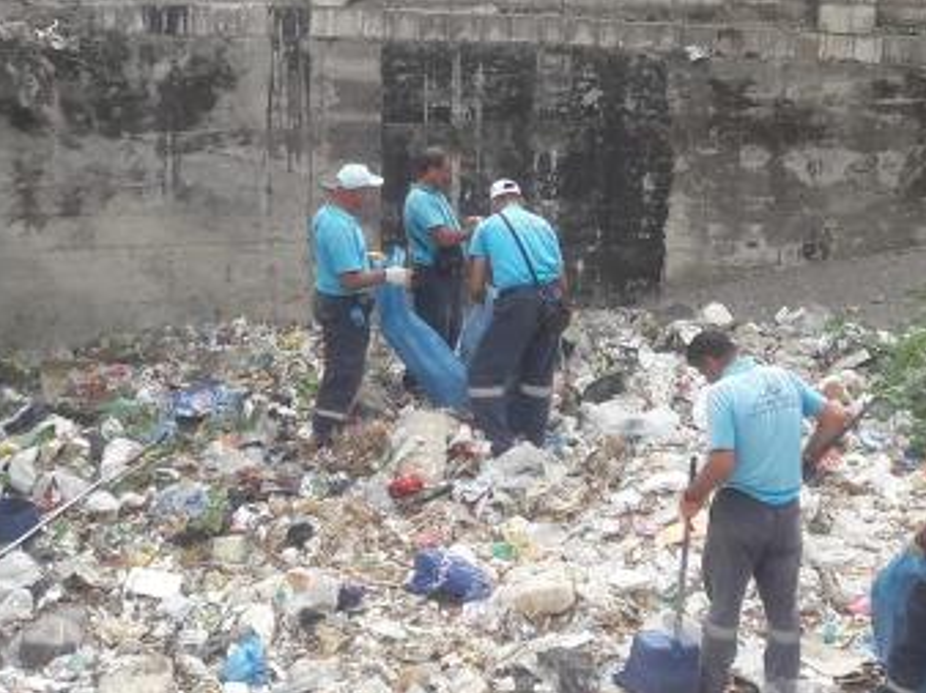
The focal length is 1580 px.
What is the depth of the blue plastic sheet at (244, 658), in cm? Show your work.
Edge pixels: (247, 631), (247, 685)
Real size ≈ 19.5 cm
Size in pixels = 685 - 631 = 54 px
Distance = focal length × real size / size in pixels = 1580 × 19.5 / 54 = 570.6 cm
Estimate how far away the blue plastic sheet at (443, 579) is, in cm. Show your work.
Edge pixels: (407, 582), (491, 583)
Real size ≈ 33.4 cm
Size in pixels = √((491 - 407)² + (583 - 582)²) = 84 px
Distance = focal length × real size / size in pixels = 1580 × 33.4 / 84 = 628.2 cm
